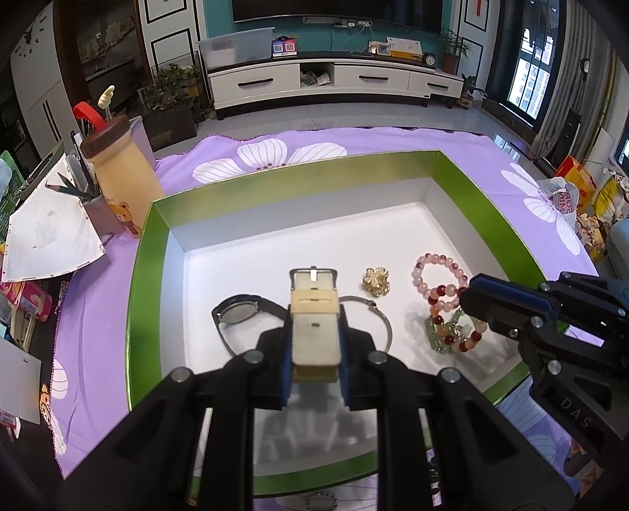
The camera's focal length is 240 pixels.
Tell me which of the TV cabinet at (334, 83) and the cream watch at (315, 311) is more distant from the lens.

the TV cabinet

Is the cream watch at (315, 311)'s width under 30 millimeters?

Yes.

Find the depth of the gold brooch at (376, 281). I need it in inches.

Roughly 7.4 inches.

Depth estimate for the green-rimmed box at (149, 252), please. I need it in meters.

Around 0.149 meters.

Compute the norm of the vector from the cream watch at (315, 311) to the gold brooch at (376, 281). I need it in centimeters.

That's roughly 9.7 centimeters.

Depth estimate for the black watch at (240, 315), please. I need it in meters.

The camera is 0.171 meters from the black watch at (240, 315).

